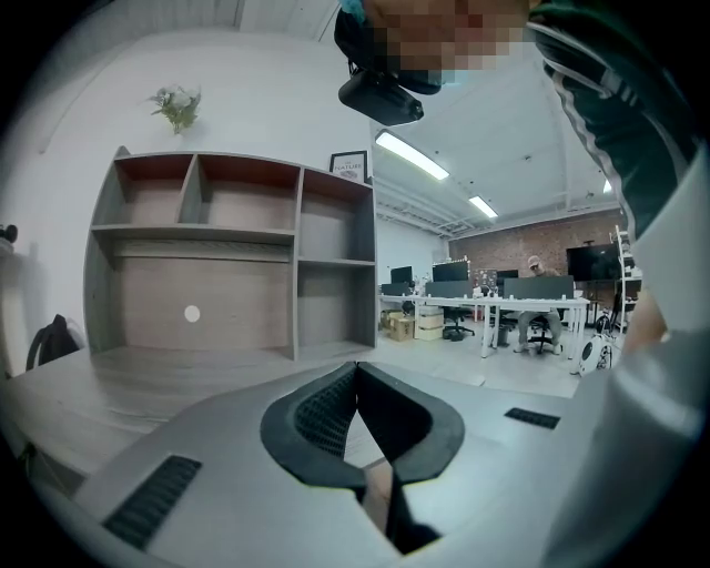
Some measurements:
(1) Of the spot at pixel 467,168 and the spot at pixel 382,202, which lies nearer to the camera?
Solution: Should be the spot at pixel 467,168.
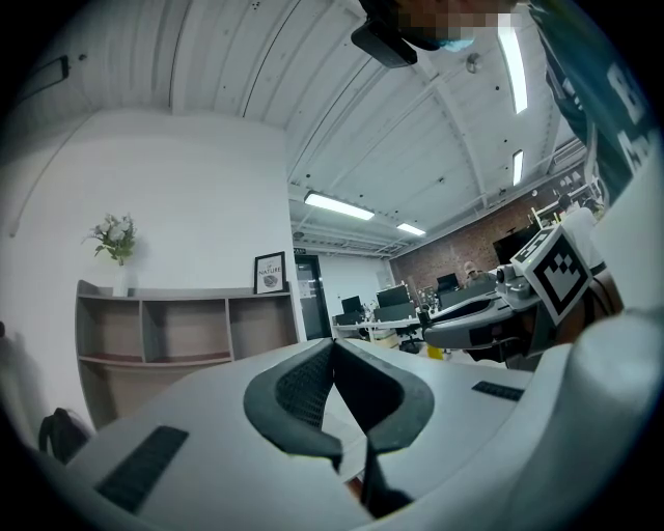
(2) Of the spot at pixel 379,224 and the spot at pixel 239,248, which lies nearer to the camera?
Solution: Should be the spot at pixel 239,248.
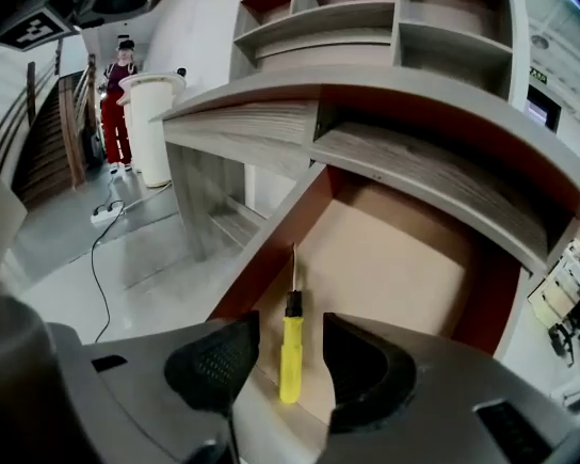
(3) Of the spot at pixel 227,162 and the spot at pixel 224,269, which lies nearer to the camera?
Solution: Should be the spot at pixel 227,162.
